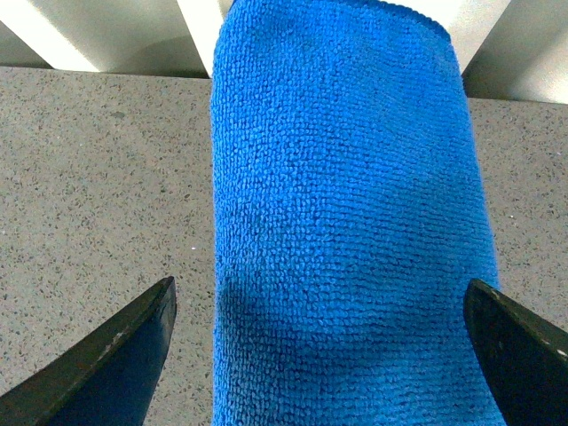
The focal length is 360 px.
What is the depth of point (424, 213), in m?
0.115
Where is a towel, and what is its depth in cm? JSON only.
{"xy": [353, 237], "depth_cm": 10.1}
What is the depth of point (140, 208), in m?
0.272
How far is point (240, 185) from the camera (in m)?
0.108
